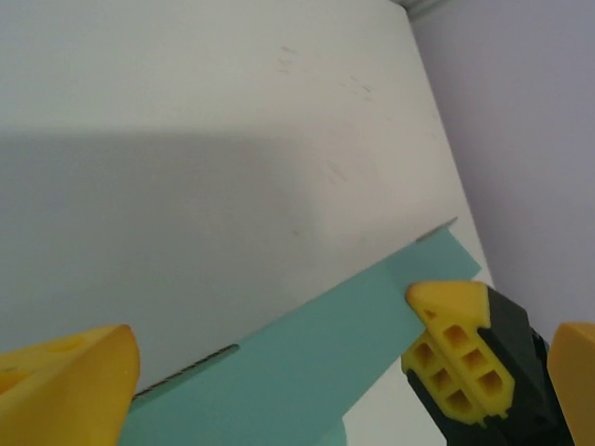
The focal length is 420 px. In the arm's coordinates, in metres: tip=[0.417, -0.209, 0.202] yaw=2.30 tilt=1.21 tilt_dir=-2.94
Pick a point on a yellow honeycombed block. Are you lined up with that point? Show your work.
Yellow honeycombed block: pixel (455, 351)
Where the gripper would land, going straight down: (222, 357)
Error right in the picture ~ 0.082 m
Error up in the picture ~ 0.007 m
Picture right, in the arm's axes = (cos(yaw), sin(yaw)) = (cos(2.30), sin(2.30)) = (-0.666, 0.746)
Picture up, in the arm's axes = (-sin(yaw), cos(yaw)) = (-0.746, -0.666)
Move = error right * picture right + error up * picture up = 0.082 * (-0.666, 0.746) + 0.007 * (-0.746, -0.666) = (-0.060, 0.057) m
Goal = tip + move = (0.417, -0.209) + (-0.060, 0.057) = (0.357, -0.152) m
Length of the move = sqrt((-0.060)**2 + 0.057**2) = 0.083 m
Lined up (within 0.02 m)? 0.083 >= 0.02, so no
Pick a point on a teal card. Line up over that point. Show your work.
Teal card: pixel (296, 361)
Where the gripper would land, going straight down: (222, 357)
Error right in the picture ~ 0.025 m
Error up in the picture ~ 0.000 m
Picture right, in the arm's axes = (cos(yaw), sin(yaw)) = (cos(2.30), sin(2.30)) = (-0.666, 0.746)
Picture up, in the arm's axes = (-sin(yaw), cos(yaw)) = (-0.746, -0.666)
Move = error right * picture right + error up * picture up = 0.025 * (-0.666, 0.746) + 0.000 * (-0.746, -0.666) = (-0.017, 0.019) m
Goal = tip + move = (0.417, -0.209) + (-0.017, 0.019) = (0.400, -0.190) m
Length of the move = sqrt((-0.017)**2 + 0.019**2) = 0.025 m
Lined up before the move (within 0.02 m)? 0.025 >= 0.02, so no
